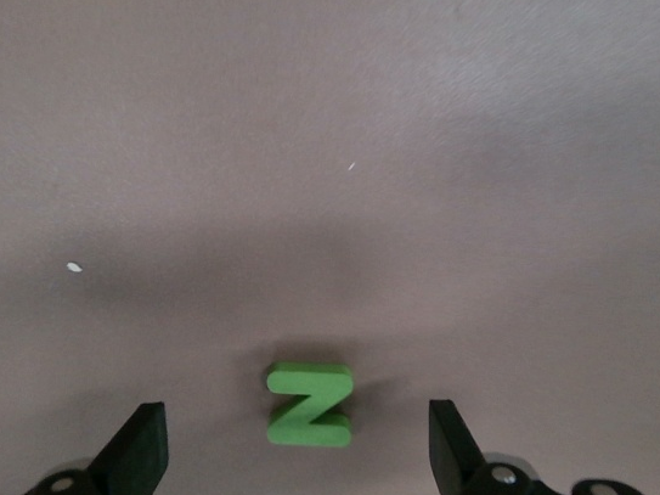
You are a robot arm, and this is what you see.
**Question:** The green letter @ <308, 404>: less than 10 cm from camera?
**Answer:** nope

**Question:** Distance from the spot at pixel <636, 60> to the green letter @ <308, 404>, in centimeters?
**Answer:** 17.1 cm

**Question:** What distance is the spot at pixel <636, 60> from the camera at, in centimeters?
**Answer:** 16.3 cm

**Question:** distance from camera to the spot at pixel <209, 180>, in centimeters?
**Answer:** 17.1 cm

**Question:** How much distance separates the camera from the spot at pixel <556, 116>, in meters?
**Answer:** 0.166 m

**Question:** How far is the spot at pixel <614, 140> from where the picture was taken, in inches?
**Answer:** 6.6 in

